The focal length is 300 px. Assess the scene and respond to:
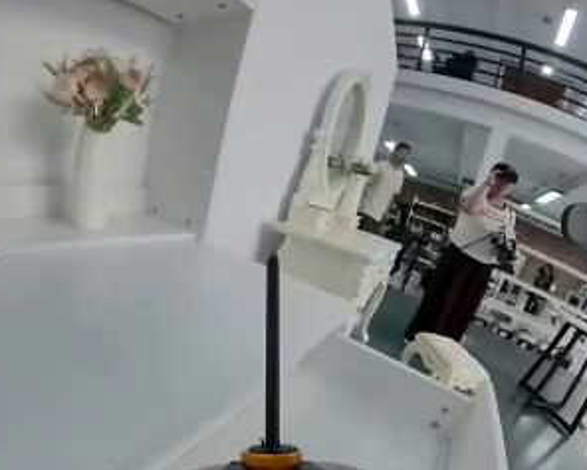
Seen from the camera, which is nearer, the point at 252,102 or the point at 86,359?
the point at 86,359

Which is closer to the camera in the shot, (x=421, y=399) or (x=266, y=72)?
(x=421, y=399)

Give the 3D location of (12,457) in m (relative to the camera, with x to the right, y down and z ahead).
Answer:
(-0.157, 0.111, 0.093)

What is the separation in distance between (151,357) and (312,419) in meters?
0.269

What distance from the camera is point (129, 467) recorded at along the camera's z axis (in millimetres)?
121

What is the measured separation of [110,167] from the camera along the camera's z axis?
49.2 centimetres

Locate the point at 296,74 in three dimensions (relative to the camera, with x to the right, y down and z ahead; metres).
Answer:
(0.018, -0.622, 1.159)

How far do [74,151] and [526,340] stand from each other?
4.925 meters

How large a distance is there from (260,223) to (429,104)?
11.236ft

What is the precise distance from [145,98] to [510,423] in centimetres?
253.8

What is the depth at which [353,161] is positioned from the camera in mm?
1727

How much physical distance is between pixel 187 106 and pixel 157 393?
2.072ft

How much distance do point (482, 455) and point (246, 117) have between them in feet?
3.402

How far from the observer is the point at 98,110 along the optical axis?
1.410ft

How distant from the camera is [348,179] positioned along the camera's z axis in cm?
180.9

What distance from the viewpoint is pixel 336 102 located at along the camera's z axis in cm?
136.0

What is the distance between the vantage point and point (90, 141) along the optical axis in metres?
0.450

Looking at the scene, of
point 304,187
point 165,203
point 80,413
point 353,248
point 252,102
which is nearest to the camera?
point 80,413

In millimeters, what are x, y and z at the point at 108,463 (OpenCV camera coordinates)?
(-106, 123, 117)

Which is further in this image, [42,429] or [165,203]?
[165,203]

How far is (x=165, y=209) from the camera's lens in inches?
27.30

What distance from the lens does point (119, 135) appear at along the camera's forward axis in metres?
0.641

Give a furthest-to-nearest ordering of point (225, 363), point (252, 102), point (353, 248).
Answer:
1. point (353, 248)
2. point (252, 102)
3. point (225, 363)
